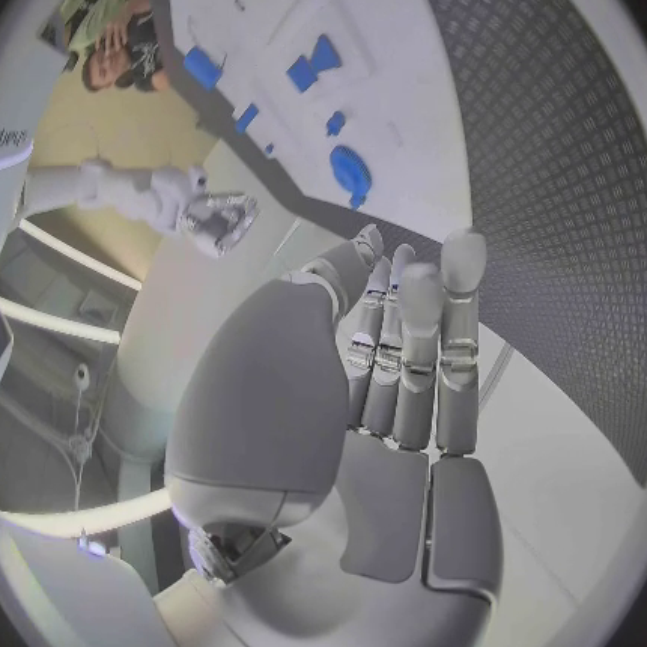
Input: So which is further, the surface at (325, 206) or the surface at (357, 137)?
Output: the surface at (325, 206)
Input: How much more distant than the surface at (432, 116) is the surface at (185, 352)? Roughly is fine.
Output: approx. 110 cm
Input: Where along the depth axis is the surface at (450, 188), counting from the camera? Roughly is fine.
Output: approx. 15 cm
